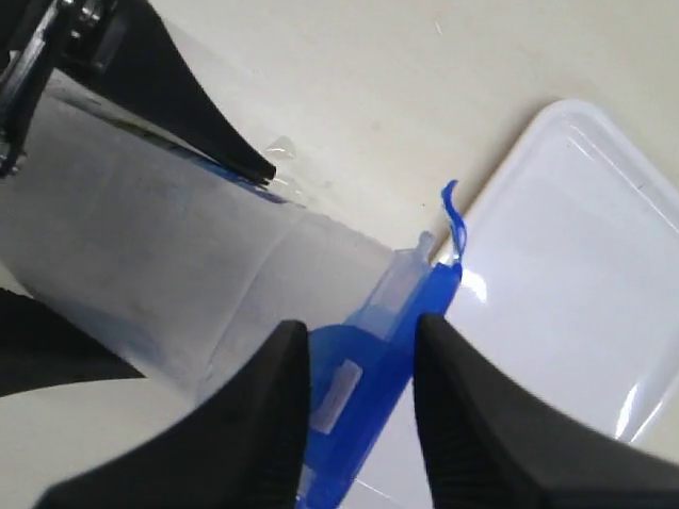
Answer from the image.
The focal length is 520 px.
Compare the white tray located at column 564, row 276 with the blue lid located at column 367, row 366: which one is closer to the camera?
The blue lid
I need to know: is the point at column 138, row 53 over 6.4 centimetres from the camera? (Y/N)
Y
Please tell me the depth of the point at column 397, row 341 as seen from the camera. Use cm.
12.3 centimetres
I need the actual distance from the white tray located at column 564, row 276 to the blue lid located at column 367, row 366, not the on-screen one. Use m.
0.236 metres
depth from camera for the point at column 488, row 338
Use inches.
12.3 inches
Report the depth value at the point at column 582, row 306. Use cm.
32.7 centimetres
